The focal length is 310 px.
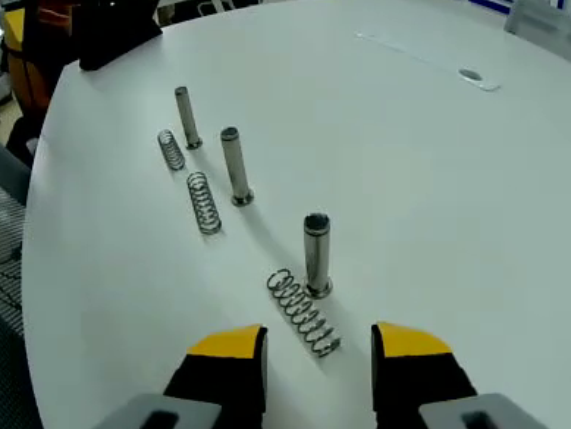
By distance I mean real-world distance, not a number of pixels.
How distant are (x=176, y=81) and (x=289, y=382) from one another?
40.0 cm

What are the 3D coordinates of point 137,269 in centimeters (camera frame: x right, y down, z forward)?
(-9.8, 3.8, 18.6)

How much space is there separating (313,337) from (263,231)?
0.08m

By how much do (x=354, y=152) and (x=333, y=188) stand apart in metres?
0.05

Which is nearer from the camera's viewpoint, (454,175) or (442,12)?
(454,175)

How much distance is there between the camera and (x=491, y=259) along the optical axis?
17.0 cm

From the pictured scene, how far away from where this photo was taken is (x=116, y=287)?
0.579ft

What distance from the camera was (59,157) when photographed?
0.29 m

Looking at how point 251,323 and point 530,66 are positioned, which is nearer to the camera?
point 251,323

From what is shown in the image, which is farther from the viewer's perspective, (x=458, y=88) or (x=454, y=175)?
(x=458, y=88)

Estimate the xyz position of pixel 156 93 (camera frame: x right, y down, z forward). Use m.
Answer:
(-0.178, -0.157, 0.370)

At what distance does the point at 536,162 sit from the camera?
0.23 m

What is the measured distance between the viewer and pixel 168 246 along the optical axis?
0.651 ft

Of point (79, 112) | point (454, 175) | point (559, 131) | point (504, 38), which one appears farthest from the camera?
point (504, 38)

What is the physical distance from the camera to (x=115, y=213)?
8.71 inches

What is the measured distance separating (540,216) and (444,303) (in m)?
0.13

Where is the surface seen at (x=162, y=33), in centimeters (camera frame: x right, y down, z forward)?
(-32.0, -43.4, 62.9)

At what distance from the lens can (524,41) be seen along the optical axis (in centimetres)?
59.4

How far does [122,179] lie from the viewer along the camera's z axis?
25.0 cm

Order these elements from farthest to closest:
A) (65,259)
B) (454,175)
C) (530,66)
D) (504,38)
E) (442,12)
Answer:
(442,12) → (504,38) → (530,66) → (454,175) → (65,259)

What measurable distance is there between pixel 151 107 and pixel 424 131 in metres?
0.31

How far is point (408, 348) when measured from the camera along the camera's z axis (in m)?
0.09

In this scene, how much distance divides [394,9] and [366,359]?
3.046ft
